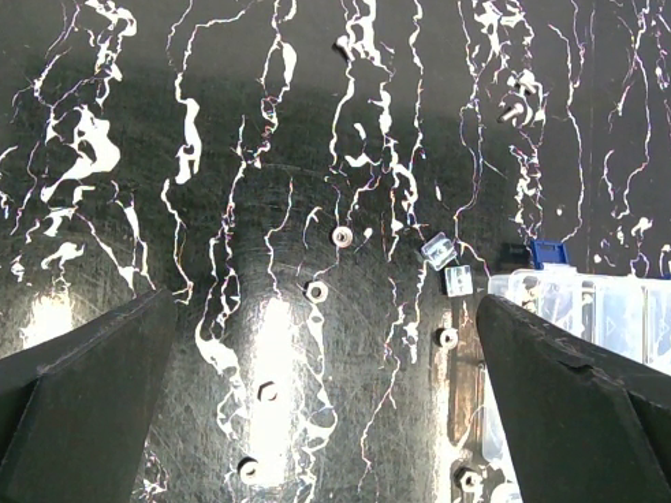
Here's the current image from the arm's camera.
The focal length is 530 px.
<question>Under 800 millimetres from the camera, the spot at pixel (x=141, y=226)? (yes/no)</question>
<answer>yes</answer>
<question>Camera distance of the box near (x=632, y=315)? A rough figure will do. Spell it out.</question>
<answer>four hundred fifteen millimetres</answer>
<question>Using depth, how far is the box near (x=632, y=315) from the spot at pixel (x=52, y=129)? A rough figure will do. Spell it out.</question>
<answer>four hundred twenty-five millimetres</answer>
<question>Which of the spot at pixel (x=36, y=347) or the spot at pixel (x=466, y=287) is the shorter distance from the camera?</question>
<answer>the spot at pixel (x=36, y=347)</answer>
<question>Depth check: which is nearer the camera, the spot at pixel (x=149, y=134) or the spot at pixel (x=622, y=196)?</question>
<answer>the spot at pixel (x=149, y=134)</answer>
